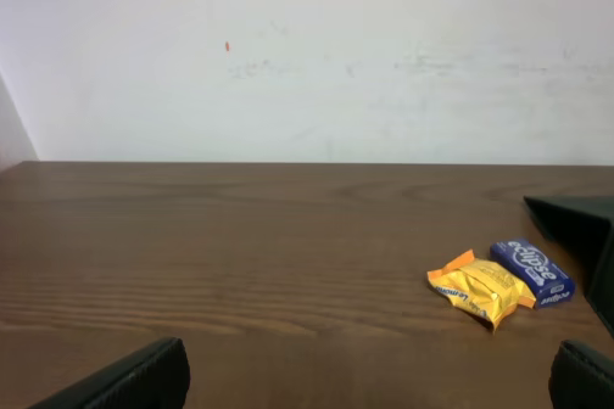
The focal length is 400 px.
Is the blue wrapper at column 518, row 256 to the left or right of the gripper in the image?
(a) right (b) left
a
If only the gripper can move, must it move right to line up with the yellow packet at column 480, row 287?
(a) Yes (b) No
a
